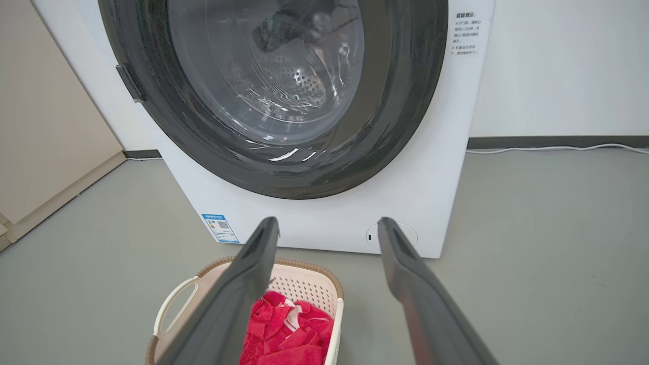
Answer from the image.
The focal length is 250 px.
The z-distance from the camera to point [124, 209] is 1040 mm.
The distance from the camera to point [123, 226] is 946 mm.
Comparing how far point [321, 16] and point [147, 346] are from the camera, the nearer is point [321, 16].
